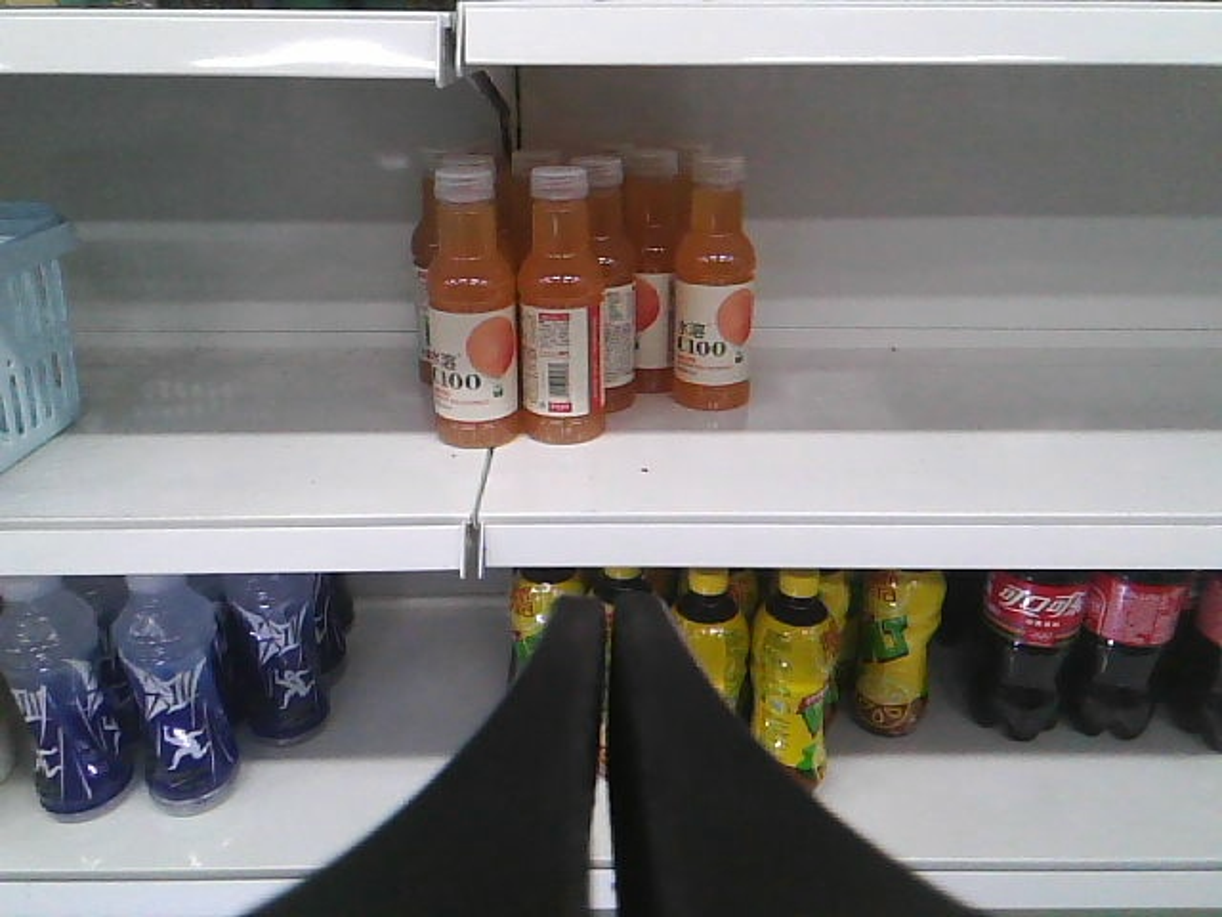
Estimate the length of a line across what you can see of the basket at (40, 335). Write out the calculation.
Real size ≈ 17.4 cm
Endpoints: (40, 205), (40, 446)
Apparent size = 446 - 205 = 241 px
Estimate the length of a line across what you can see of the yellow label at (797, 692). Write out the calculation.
Real size ≈ 5.5 cm
Endpoints: (755, 691), (828, 693)
Apparent size = √((828 - 755)² + (693 - 691)²) = 73 px
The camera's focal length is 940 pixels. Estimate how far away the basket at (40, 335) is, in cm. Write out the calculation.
Depth = focal length · real size / apparent size = 940 · 17.4 / 241 = 67.9 cm
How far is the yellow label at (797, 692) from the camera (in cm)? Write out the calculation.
Depth = focal length · real size / apparent size = 940 · 5.5 / 73 = 70.8 cm
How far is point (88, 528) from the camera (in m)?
0.592
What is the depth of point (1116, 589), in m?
0.783
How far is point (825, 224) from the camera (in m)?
0.878
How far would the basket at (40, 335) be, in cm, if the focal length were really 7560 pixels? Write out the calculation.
Depth = focal length · real size / apparent size = 7560 · 17.4 / 241 = 545.8 cm
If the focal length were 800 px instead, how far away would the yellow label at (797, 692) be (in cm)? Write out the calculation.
Depth = focal length · real size / apparent size = 800 · 5.5 / 73 = 60.3 cm
